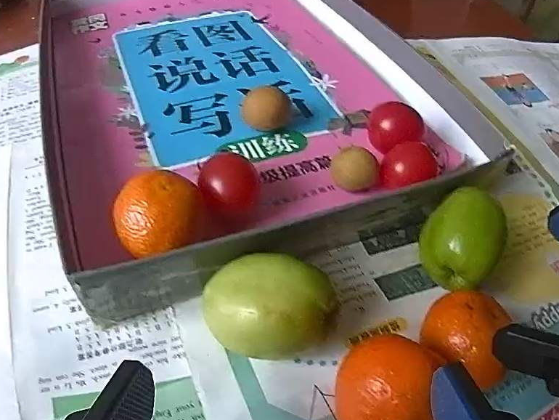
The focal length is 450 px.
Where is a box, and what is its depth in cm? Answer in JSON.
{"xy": [146, 55], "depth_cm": 28.4}
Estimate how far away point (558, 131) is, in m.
0.32
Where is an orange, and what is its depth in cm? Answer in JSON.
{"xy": [384, 376], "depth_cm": 14.2}
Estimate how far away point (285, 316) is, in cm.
15.3
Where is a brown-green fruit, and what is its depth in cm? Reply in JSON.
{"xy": [356, 167], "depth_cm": 21.0}
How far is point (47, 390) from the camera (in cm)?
15.6
